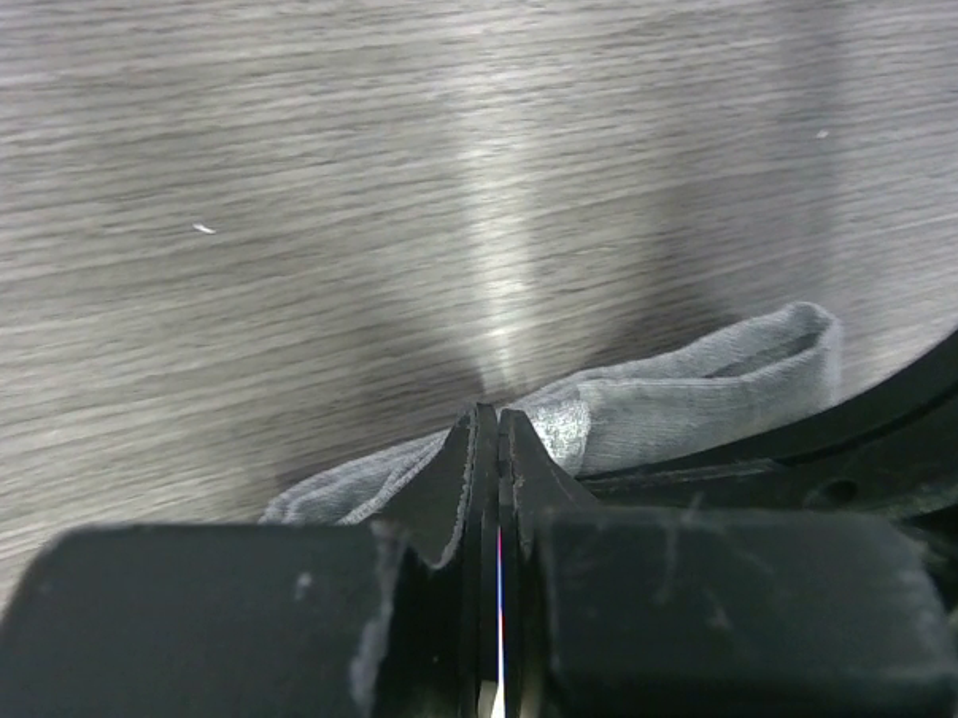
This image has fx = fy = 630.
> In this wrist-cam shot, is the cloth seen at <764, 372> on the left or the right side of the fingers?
right
